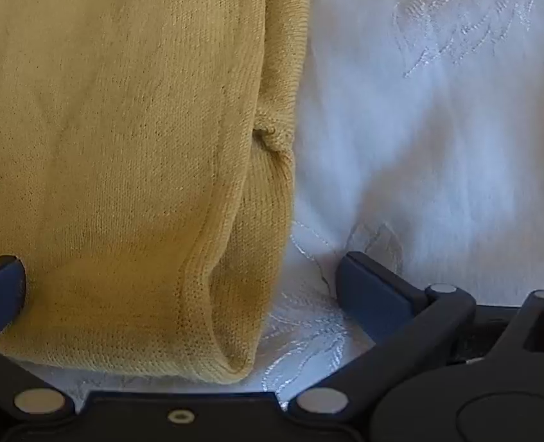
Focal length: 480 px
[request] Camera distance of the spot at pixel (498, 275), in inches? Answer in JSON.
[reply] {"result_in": 4.7}
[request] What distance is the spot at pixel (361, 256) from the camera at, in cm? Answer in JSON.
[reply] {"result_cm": 12.7}
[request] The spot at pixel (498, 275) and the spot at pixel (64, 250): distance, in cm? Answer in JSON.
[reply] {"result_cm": 12.5}
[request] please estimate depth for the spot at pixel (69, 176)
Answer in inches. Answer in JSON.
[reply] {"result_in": 5.7}
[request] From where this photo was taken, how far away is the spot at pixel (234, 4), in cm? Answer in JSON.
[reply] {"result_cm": 14.9}
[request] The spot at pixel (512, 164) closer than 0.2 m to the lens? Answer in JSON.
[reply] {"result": true}
